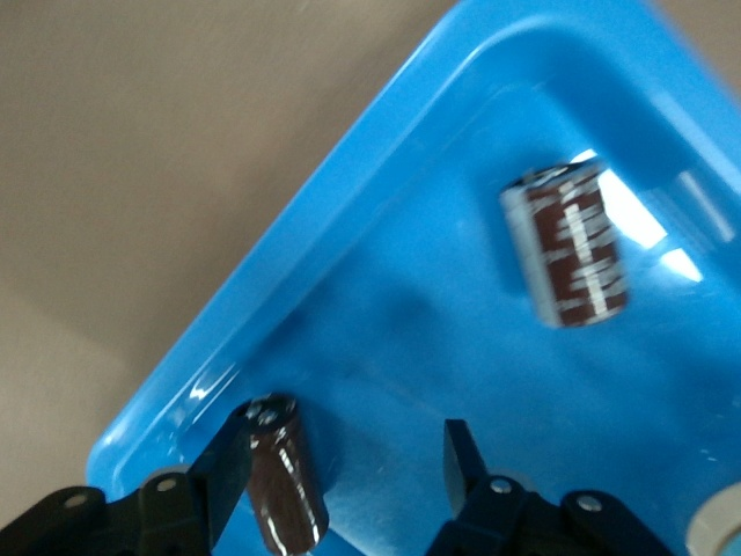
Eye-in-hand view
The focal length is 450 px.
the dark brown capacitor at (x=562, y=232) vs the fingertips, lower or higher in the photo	higher
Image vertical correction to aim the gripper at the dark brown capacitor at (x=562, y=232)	up
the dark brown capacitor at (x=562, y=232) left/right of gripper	right
